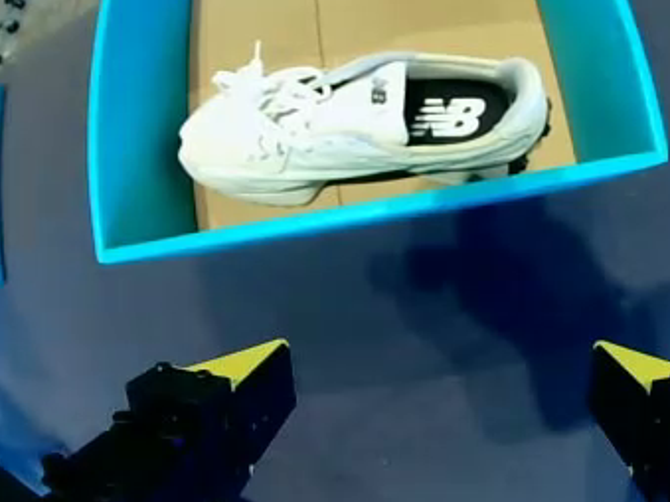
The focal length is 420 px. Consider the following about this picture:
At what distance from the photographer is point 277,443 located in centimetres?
39.4

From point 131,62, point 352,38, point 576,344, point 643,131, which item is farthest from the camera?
point 352,38

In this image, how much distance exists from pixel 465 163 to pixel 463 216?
0.092m

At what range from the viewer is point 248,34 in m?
0.368

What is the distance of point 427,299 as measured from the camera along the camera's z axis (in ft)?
1.144

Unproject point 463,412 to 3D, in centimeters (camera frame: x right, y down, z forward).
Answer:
(10.9, 15.0, 34.9)

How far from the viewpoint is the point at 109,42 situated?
265mm

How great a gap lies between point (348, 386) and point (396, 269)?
0.118m

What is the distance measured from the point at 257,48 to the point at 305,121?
0.126 metres

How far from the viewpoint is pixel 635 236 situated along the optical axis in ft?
0.988

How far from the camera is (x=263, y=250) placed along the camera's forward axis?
380 mm

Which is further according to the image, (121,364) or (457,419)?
(121,364)

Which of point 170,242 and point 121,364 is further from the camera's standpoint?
point 121,364

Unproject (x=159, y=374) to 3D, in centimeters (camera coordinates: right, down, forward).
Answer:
(-4.3, 3.0, 9.0)

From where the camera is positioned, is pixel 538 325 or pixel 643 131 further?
pixel 538 325

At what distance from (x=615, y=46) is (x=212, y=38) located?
0.367m

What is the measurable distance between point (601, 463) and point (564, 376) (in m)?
0.120

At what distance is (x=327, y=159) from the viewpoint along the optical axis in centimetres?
27.0

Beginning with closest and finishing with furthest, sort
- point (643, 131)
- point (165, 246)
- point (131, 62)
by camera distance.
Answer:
point (643, 131) → point (165, 246) → point (131, 62)

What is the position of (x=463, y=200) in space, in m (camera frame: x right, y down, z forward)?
(0.066, -0.026, 0.205)

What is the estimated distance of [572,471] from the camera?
328mm

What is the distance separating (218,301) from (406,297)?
181 mm

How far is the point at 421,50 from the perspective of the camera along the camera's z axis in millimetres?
332
